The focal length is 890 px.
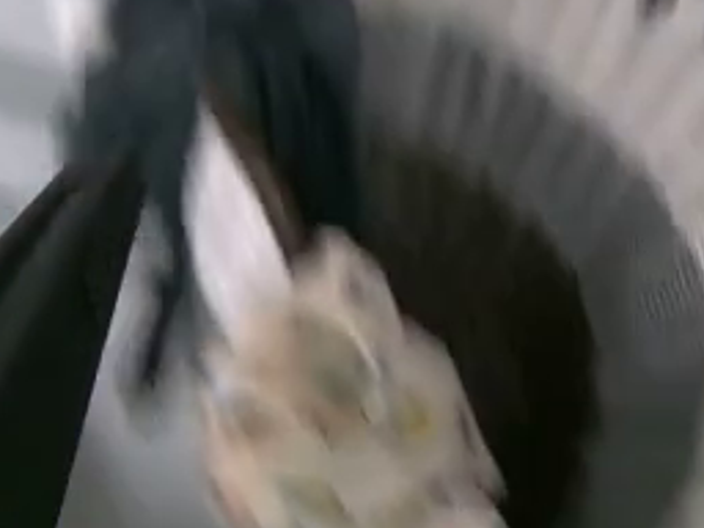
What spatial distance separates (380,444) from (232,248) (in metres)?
0.134

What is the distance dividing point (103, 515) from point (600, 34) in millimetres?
560

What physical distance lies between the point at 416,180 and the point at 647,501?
345 mm

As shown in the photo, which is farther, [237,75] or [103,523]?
[103,523]

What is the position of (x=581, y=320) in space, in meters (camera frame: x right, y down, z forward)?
(0.191, 0.046, 0.734)

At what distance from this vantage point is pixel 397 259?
2.801 feet

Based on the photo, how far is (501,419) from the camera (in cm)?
79.3

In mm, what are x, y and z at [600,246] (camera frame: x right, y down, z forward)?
(195, -15, 688)

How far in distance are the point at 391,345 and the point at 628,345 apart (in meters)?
0.398

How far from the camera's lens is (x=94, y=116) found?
44.7 cm

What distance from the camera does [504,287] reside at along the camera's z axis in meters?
0.796

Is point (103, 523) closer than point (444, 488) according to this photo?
No

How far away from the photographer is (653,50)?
1.778 ft

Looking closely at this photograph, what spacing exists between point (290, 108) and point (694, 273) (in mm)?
316

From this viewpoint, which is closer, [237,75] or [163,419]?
[237,75]

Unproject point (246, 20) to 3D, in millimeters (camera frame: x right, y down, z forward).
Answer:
(-47, -109, 392)

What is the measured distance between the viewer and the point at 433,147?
0.774 meters

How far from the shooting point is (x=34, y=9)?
3.113 ft

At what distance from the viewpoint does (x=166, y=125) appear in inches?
16.83

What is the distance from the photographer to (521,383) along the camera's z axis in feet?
2.592
